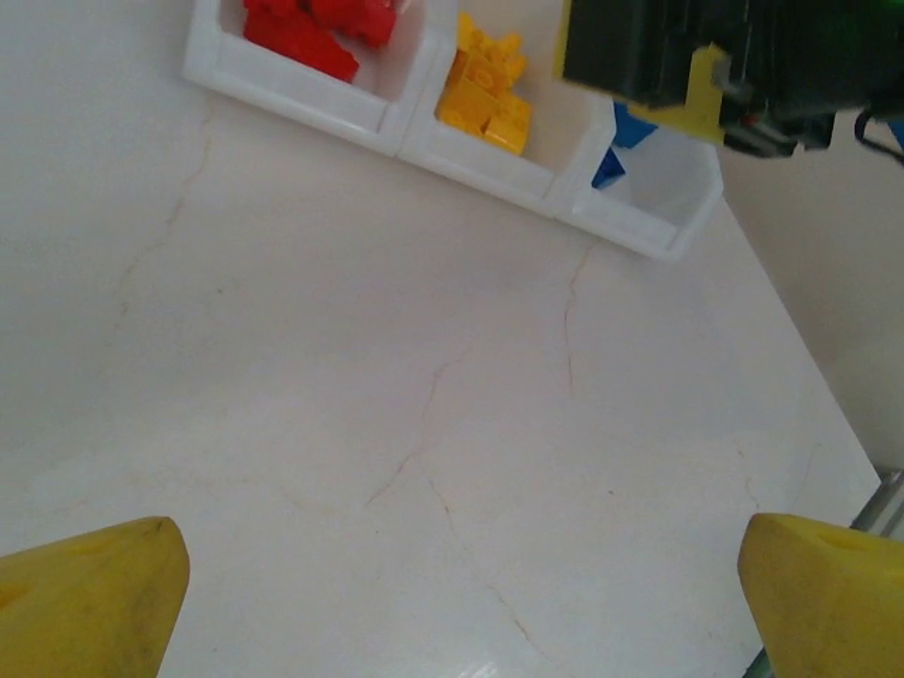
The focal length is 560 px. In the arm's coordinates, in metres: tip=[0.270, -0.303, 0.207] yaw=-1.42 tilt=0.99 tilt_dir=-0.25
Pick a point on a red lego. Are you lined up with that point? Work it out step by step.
Red lego: pixel (293, 36)
Going straight down, the gripper lands at: (242, 576)
Error right in the image ≈ -0.022 m (measured parallel to the ground, though from here the point appears right of the landing spot)
Error up in the image ≈ 0.299 m
Image right, in the arm's axes = (cos(yaw), sin(yaw)) = (cos(-1.42), sin(-1.42)) = (0.150, -0.989)
Image up, in the arm's axes = (-sin(yaw), cos(yaw)) = (0.989, 0.150)
Move = error right × image right + error up × image up = -0.022 × (0.150, -0.989) + 0.299 × (0.989, 0.150) = (0.292, 0.067) m
New position = tip + move = (0.270, -0.303) + (0.292, 0.067) = (0.562, -0.236) m
Length of the move = √(0.292² + 0.067²) = 0.300 m
Lined up (within 0.02 m)? 0.300 ≥ 0.02, so no
